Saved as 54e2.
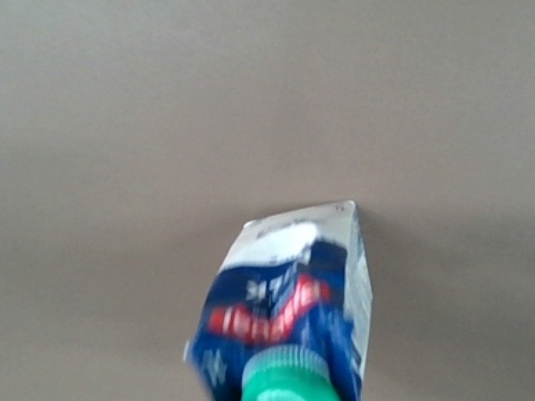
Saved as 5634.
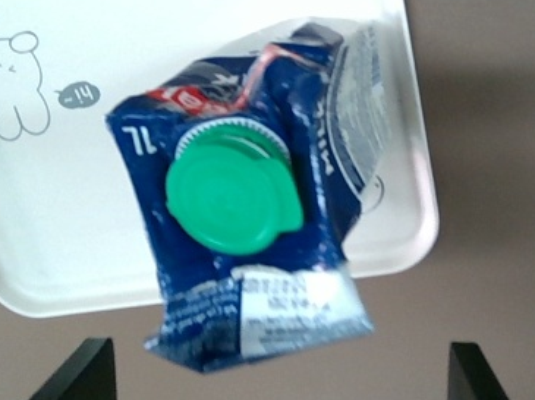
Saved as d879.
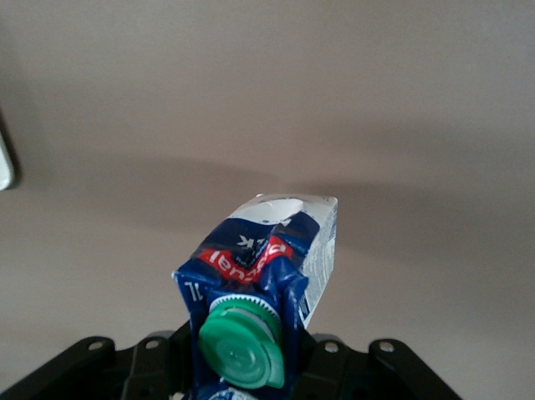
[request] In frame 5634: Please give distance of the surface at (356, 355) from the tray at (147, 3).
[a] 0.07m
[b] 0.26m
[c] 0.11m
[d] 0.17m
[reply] [b]
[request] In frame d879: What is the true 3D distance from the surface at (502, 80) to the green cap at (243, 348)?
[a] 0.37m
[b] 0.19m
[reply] [a]
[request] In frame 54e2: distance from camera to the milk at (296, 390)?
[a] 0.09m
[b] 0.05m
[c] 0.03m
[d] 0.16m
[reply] [d]
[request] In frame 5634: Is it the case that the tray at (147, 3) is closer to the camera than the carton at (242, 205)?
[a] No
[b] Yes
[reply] [a]
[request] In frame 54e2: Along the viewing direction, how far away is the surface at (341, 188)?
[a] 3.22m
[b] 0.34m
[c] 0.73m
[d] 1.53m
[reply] [b]
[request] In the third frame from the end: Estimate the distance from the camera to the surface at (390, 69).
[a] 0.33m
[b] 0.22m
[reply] [a]
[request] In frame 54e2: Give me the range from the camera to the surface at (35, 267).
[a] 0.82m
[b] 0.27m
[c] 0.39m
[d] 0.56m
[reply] [c]
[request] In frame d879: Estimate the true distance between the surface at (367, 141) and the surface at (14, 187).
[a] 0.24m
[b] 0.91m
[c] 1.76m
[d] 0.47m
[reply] [d]
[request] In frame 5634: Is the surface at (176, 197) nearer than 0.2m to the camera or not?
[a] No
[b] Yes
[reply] [b]
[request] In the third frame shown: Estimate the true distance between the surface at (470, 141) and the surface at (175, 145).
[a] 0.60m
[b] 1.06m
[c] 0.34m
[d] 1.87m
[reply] [c]
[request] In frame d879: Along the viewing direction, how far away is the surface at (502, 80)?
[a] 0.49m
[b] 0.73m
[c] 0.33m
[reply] [c]
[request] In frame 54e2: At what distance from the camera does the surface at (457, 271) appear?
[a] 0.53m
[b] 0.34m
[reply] [b]
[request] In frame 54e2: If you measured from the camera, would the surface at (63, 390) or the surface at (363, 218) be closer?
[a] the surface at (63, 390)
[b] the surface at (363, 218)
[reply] [b]
